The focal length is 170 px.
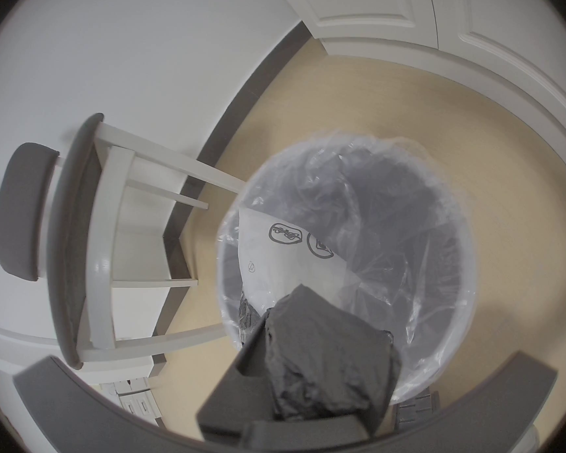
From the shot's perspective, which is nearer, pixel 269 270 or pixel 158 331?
pixel 269 270

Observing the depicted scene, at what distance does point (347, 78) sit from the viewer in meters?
0.39

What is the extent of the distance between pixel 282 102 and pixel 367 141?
0.57 m

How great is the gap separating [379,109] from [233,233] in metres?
0.44

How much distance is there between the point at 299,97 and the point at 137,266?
866 mm

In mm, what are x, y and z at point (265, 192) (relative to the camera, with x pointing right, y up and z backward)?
(-18, 35, -174)

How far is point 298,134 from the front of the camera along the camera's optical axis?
1.526ft

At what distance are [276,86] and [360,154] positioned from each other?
68.9cm

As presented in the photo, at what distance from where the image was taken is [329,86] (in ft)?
1.38

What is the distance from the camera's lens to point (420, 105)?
0.878 ft

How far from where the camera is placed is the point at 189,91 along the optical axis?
1.484 ft

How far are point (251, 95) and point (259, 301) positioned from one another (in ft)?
2.55

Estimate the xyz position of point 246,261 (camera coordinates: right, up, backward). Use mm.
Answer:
(-28, -27, -129)

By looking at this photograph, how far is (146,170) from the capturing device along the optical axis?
54.3cm

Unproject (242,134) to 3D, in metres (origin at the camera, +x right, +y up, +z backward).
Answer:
(-0.169, 0.377, -0.636)

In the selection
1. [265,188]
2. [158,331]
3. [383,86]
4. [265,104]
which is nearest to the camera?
[265,188]

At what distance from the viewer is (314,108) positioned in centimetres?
44.3

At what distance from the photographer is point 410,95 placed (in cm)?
28.1

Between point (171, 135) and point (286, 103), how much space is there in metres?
0.45

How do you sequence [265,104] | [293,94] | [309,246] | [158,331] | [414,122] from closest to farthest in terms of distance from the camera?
1. [309,246]
2. [414,122]
3. [293,94]
4. [265,104]
5. [158,331]

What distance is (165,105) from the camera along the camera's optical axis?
439mm

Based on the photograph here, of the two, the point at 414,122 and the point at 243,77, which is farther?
the point at 243,77

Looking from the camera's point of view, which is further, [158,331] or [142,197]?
[158,331]
